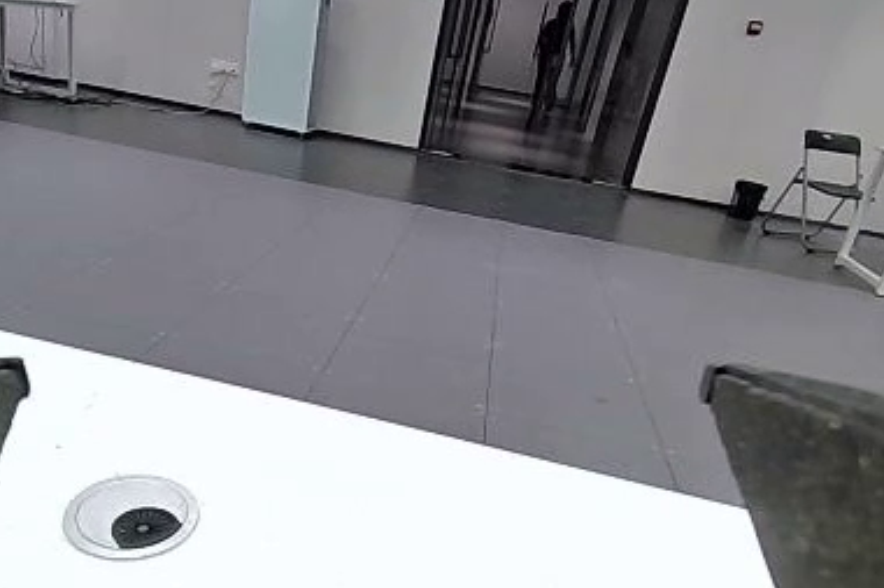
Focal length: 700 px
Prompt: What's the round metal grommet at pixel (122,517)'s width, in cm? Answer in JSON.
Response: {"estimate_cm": 5.6}

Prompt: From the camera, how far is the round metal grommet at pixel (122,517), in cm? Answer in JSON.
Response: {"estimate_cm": 32.1}

